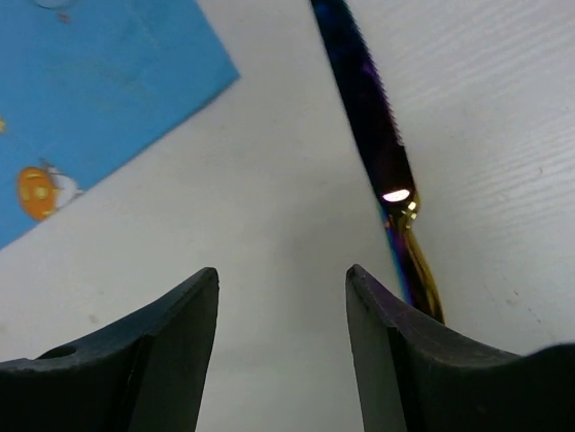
As seen in the photo, which lies farther from the camera: the spot at (32, 164) or the spot at (454, 240)?
A: the spot at (32, 164) B: the spot at (454, 240)
Answer: A
Now find how far the spot at (32, 164) is from the spot at (454, 240).
A: 23.3 cm B: 11.2 cm C: 48.3 cm
Answer: A
Find out if the spot at (539, 3) is farther than 20 cm from the camera
A: No B: Yes
Answer: A
How far is it from the spot at (394, 283) over to the spot at (509, 95)?
A: 10.3 cm B: 6.9 cm C: 22.9 cm D: 15.4 cm
Answer: A
Can you tell how far the spot at (509, 95) is from the camera?
A: 16.4 cm B: 8.6 cm
Answer: A
Camera-to-spot at (471, 145) range?
A: 27.4 cm B: 17.5 cm C: 42.9 cm D: 11.2 cm
Answer: B
